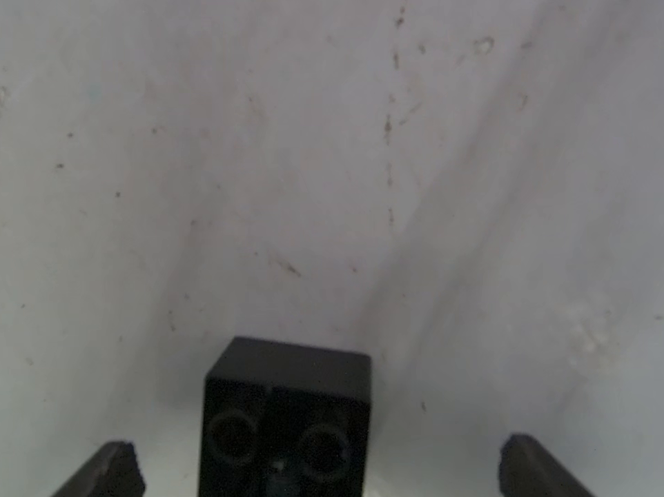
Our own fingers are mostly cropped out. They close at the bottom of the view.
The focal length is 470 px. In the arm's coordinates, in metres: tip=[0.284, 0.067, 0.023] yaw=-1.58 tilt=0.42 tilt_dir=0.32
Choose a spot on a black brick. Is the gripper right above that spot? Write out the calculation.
Black brick: at (284, 453)
Going straight down, the gripper lands at: (317, 464)
Offset right in the picture ≈ -0.004 m
Offset up in the picture ≈ 0.007 m
Picture right, in the arm's axes = (cos(yaw), sin(yaw)) = (cos(-1.58), sin(-1.58)) = (-0.009, -1.000)
Picture up, in the arm's axes = (-sin(yaw), cos(yaw)) = (1.000, -0.009)
Move = offset right * picture right + offset up * picture up = -0.004 * (-0.009, -1.000) + 0.007 * (1.000, -0.009) = (0.007, 0.004) m
New position = tip + move = (0.284, 0.067) + (0.007, 0.004) = (0.291, 0.071) m
Distance to move = sqrt(0.007^2 + 0.004^2) = 0.008 m
Lined up (within 0.02 m)? 0.008 < 0.02, so yes
